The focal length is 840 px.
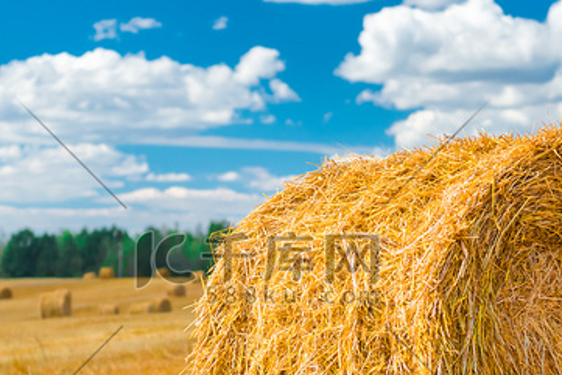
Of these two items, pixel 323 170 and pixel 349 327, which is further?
pixel 323 170

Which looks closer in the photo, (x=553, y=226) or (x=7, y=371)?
(x=553, y=226)

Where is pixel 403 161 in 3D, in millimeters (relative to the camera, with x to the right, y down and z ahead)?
(784, -164, 5423)

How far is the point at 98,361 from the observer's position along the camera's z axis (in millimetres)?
14553

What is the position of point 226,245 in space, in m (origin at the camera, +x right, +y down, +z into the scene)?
(-0.36, 0.38, 5.54)

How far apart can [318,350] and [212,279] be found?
0.98 meters

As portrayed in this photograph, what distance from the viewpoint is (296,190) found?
18.6ft

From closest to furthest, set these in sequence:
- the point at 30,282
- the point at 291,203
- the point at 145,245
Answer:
the point at 291,203 → the point at 145,245 → the point at 30,282

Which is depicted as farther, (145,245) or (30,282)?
(30,282)

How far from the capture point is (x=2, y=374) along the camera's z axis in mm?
13305

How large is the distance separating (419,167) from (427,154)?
184 mm

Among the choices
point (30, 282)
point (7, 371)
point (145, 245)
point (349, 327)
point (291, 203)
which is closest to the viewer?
point (349, 327)

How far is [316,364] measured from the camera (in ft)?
15.7

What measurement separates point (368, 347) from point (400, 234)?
0.68m

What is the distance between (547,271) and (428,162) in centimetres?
97

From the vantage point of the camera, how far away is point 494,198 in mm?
4811

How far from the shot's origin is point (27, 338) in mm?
22864

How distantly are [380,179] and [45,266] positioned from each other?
189ft

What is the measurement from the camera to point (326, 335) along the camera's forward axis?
480cm

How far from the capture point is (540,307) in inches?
196

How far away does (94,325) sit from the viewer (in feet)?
87.1

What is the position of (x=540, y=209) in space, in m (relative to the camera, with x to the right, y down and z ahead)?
(1.54, 0.13, 5.03)

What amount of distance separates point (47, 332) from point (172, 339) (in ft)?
24.1
